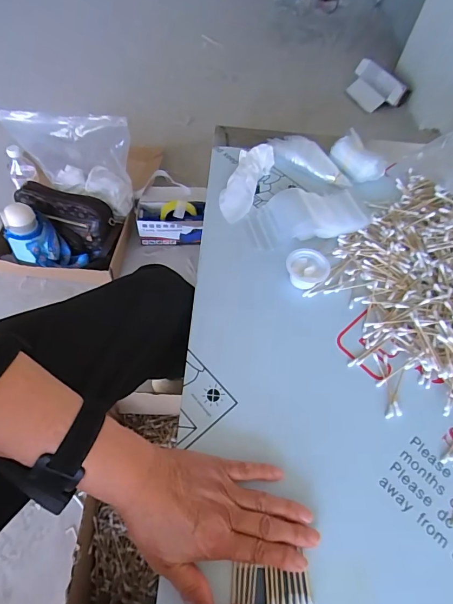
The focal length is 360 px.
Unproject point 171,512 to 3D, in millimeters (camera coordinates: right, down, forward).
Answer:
(-44, 170, 296)

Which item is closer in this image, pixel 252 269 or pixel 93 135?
pixel 252 269

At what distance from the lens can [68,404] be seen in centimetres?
28.3

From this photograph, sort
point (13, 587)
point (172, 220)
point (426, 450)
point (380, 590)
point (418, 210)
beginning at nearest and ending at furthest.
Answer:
point (380, 590)
point (426, 450)
point (418, 210)
point (13, 587)
point (172, 220)

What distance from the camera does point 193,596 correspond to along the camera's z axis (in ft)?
0.953

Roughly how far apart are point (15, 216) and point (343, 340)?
79.4 cm

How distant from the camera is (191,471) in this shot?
325 mm

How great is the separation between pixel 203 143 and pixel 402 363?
3.801ft

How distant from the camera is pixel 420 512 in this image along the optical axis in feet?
1.132

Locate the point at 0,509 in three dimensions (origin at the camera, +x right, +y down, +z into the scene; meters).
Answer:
(-0.214, 0.196, 0.348)

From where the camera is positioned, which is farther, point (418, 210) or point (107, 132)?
point (107, 132)

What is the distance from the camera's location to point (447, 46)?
1.271m

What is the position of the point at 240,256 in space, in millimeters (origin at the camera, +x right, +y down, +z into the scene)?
(19, -63, 498)

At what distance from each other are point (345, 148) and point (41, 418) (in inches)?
22.11

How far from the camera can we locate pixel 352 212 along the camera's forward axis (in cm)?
51.0

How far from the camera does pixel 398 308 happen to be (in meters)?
0.444

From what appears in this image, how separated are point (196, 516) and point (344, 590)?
0.467 feet

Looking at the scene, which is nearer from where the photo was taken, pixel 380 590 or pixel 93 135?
pixel 380 590

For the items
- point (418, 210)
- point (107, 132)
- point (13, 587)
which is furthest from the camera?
point (107, 132)

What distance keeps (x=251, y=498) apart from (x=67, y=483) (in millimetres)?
155

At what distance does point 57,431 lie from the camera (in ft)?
0.882

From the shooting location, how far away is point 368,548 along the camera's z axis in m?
0.327

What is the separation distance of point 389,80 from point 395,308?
148.5 centimetres
